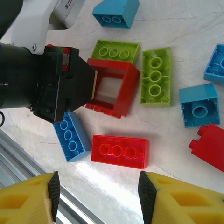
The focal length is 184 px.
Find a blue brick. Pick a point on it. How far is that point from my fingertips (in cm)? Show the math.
Where the fingertips would meet: at (98, 181), depth ~ 9.3 cm
Blue brick: at (72, 137), depth ~ 23.7 cm
Forward = object depth - fingertip depth = 23.7 - 9.3 = 14.4 cm
Right of the fingertips ~ -3.2 cm
Down from the fingertips ~ -0.2 cm
Total distance = sqrt(forward**2 + right**2 + down**2) = sqrt(14.4**2 + (-3.2)**2 + (-0.2)**2) = 14.8 cm
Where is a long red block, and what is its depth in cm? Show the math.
Position in the image: (120, 150)
Edges: (119, 166), (121, 137)
Size in pixels = sqrt((121 - 119)**2 + (166 - 137)**2) = 29 px
True size ~ 3.2 cm
Distance = focal length * true size / size in pixels = 184 * 3.2 / 29 = 20.3 cm
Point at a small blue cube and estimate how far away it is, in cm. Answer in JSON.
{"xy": [199, 105], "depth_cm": 17.2}
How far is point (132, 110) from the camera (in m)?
0.229
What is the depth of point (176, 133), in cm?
20.0
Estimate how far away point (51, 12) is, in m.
0.153
